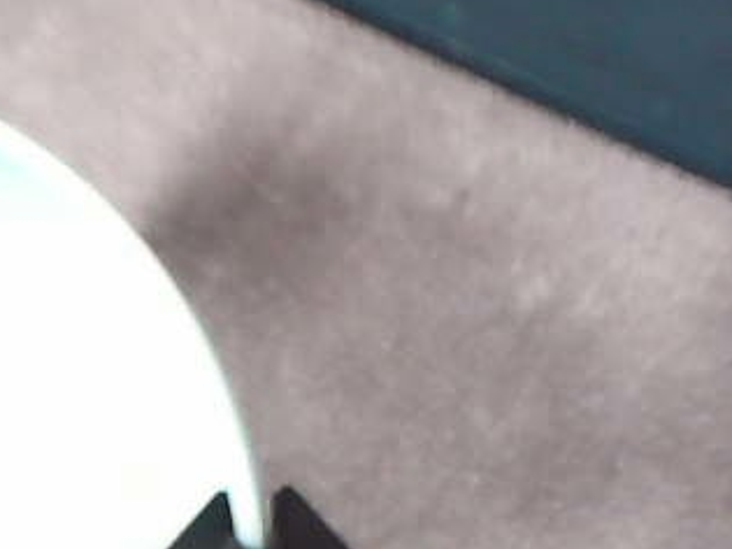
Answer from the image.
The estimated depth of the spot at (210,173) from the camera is 9 inches.
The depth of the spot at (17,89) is 10 inches.
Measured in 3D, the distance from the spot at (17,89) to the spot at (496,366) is 5 inches.
